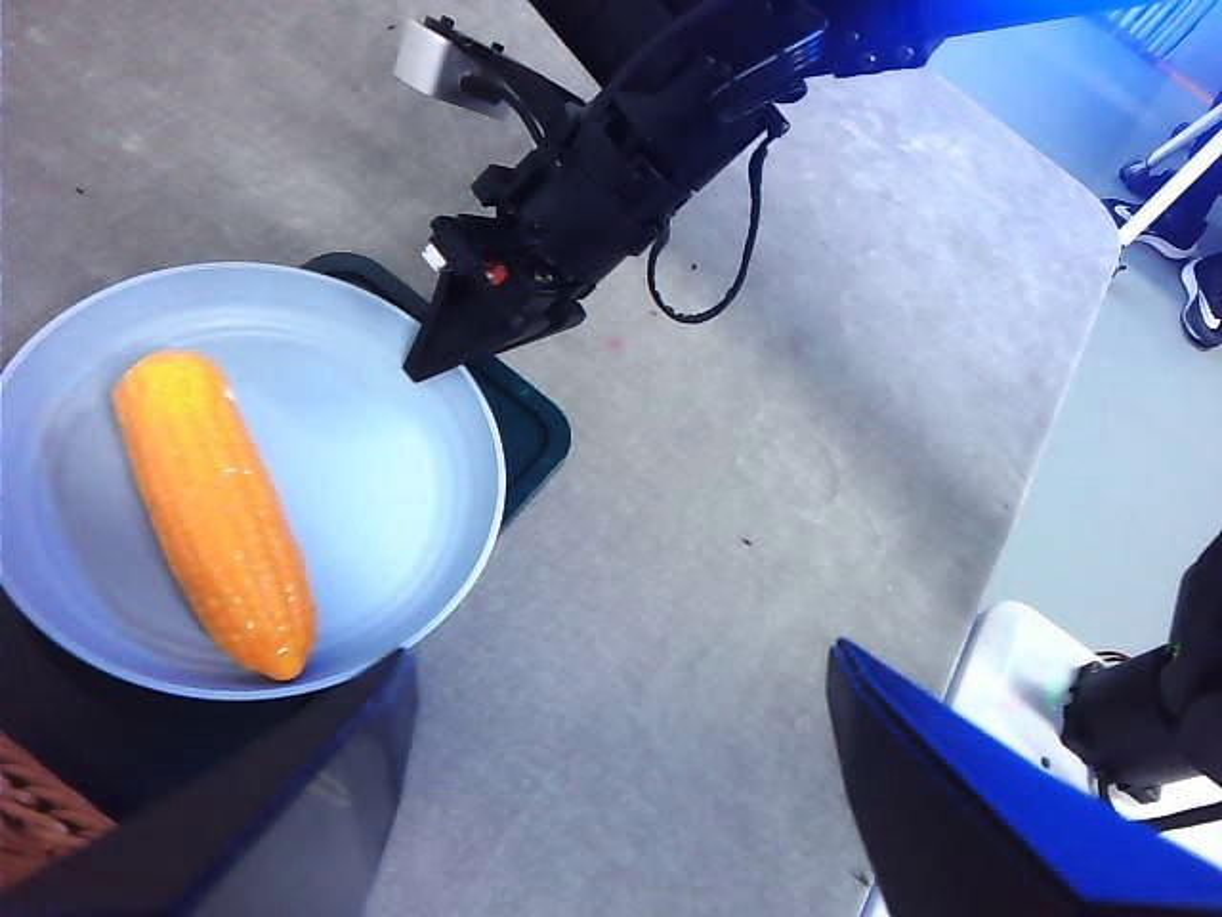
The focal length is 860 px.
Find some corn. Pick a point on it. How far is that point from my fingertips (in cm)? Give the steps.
Where the fingertips would meet: pixel (632, 667), depth ~ 12.3 cm
Corn: pixel (205, 486), depth ~ 33.0 cm
Ahead = object depth - fingertip depth = 33.0 - 12.3 = 20.7 cm
Right of the fingertips ~ -16.0 cm
Down from the fingertips ~ -1.9 cm
Distance = sqrt(ahead**2 + right**2 + down**2) = sqrt(20.7**2 + (-16.0)**2 + (-1.9)**2) = 26.2 cm
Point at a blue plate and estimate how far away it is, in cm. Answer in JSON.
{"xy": [388, 463], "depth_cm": 40.3}
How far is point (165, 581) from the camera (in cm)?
34.4
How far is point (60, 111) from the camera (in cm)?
44.3
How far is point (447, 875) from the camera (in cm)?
33.3
